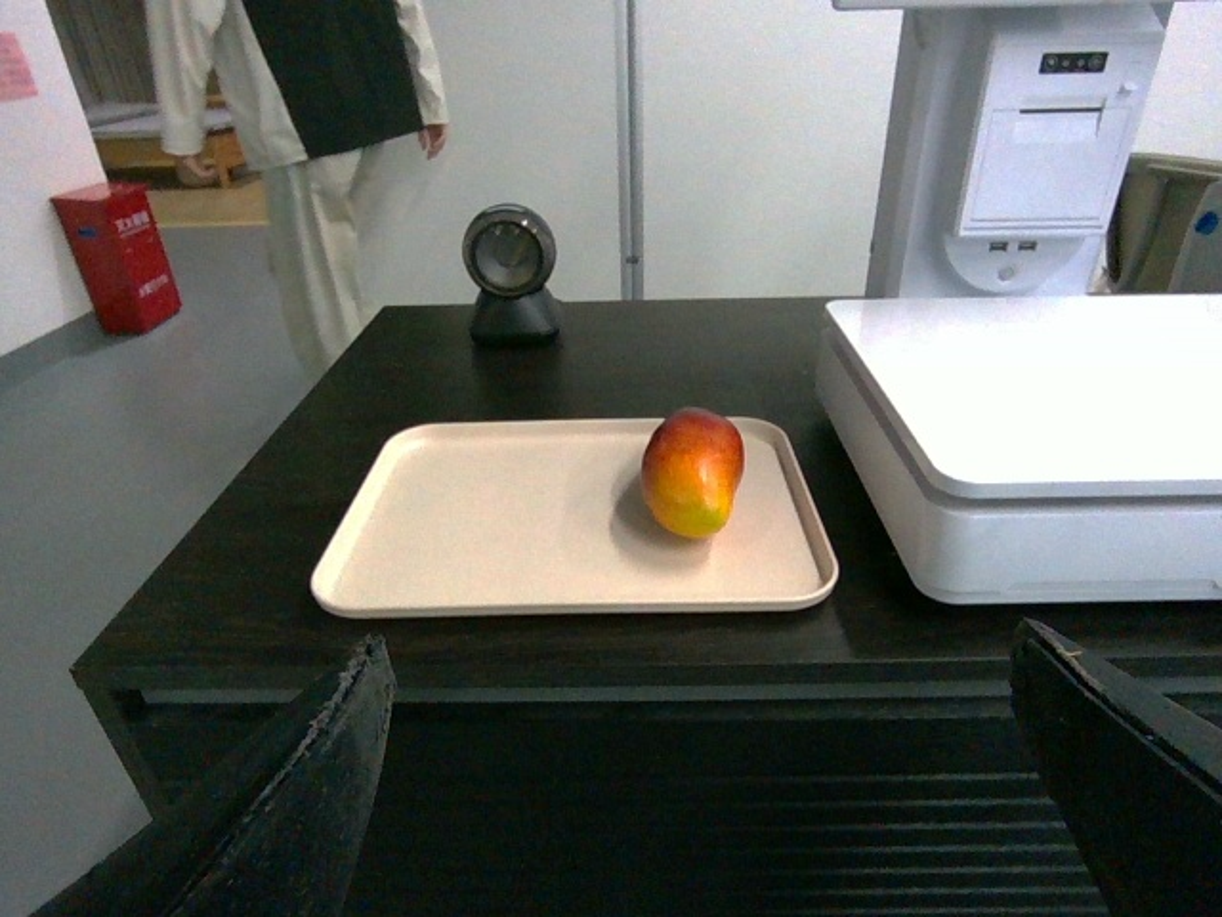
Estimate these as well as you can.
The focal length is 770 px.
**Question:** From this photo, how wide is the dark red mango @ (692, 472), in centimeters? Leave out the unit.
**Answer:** 6.0

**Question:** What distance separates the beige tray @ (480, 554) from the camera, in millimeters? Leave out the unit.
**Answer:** 473

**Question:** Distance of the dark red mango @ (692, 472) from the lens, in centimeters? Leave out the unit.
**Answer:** 45.4

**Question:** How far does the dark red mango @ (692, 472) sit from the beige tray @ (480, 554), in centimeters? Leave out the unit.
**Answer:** 13.9

